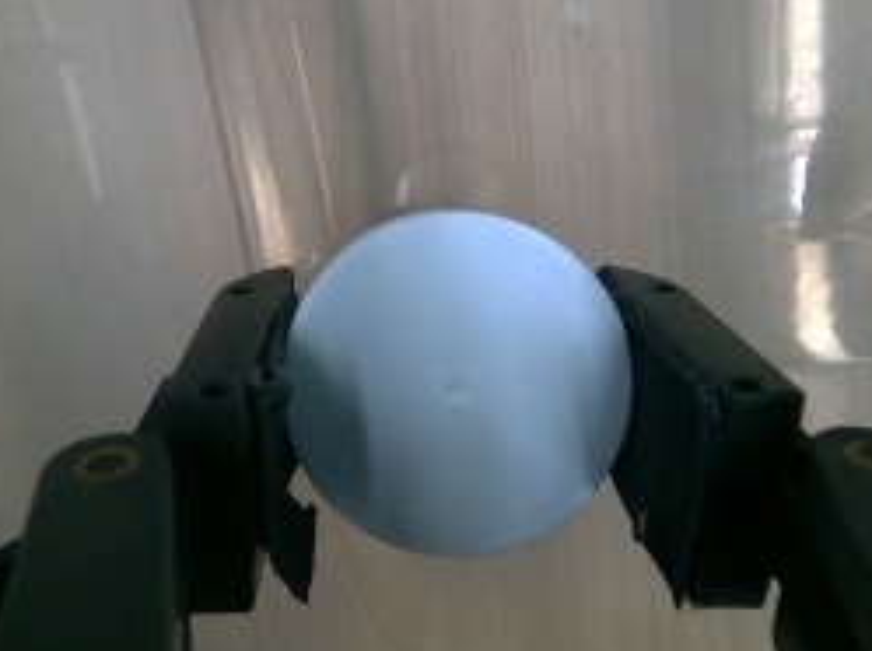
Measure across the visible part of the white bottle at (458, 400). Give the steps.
Physical size ~ 3.7 cm
Opposite edges: (458, 211), (458, 554)
Size in pixels = 554 - 211 = 343 px
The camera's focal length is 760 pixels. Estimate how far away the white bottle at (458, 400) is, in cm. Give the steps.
Depth = focal length * physical size / size in pixels = 760 * 3.7 / 343 = 8.2 cm
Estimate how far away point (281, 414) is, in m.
0.080
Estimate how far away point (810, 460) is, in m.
0.066
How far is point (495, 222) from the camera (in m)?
0.082
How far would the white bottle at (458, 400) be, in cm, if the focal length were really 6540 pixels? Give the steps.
Depth = focal length * physical size / size in pixels = 6540 * 3.7 / 343 = 70.5 cm
